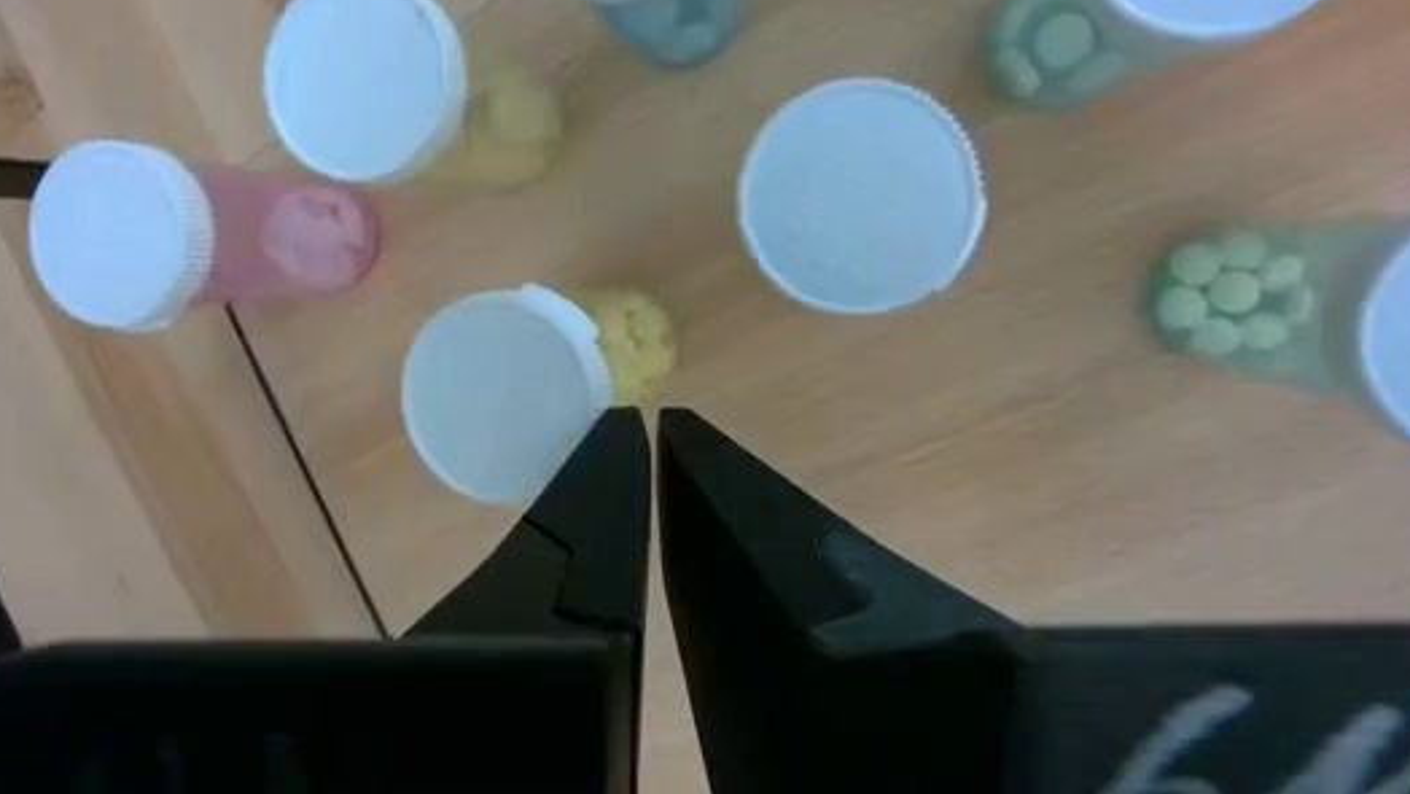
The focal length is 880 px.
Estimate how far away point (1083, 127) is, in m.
0.146
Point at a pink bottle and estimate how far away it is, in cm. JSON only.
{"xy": [165, 235], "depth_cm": 12.4}
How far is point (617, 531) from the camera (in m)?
0.073
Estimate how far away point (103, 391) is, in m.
0.254
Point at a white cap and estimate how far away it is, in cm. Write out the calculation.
Pixel: (859, 192)
Edge pixels: (738, 196), (983, 196)
Span in pixels = 983 - 738 = 245 px
Actual span ≈ 2.6 cm
Distance = focal length × actual span / span in pixels = 880 × 2.6 / 245 = 9.3 cm
